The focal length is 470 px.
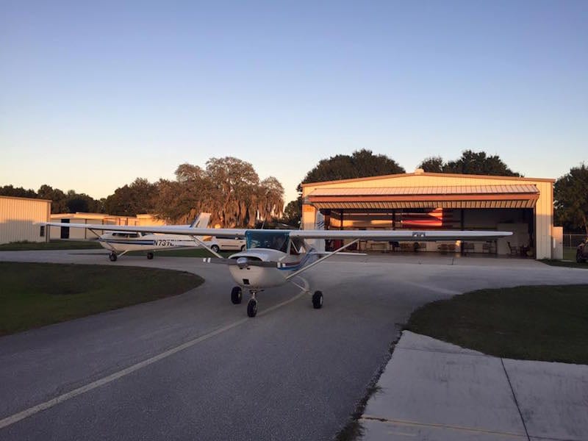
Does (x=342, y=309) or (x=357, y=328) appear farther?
(x=342, y=309)

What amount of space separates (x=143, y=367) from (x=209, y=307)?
5749 millimetres

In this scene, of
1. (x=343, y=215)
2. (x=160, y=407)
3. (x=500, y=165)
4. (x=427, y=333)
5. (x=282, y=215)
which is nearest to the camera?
(x=160, y=407)

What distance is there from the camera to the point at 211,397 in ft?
18.6

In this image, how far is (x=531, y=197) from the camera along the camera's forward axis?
1329 inches

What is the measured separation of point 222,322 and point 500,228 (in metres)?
38.3

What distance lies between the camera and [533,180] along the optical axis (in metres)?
35.6

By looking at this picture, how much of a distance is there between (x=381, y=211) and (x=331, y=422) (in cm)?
4218

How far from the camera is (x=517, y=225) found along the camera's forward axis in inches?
1688

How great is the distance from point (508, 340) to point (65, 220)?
74587 mm

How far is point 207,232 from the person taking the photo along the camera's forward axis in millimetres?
15055

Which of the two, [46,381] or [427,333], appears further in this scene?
[427,333]

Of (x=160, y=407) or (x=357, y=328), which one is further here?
(x=357, y=328)

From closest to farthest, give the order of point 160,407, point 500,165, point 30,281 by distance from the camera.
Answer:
point 160,407, point 30,281, point 500,165

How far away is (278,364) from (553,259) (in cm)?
3332

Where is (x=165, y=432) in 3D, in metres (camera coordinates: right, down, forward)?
(-1.27, 2.10, 4.67)

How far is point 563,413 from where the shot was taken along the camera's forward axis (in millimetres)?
5234

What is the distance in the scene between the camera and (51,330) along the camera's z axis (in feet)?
32.2

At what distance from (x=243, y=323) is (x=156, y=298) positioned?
516 cm

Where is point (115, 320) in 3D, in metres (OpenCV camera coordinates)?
(-4.15, 2.32, 10.99)

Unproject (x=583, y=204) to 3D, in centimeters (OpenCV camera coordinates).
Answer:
(3993, -218, 6500)

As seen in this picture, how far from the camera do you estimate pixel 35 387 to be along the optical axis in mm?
5992

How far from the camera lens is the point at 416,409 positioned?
5367mm
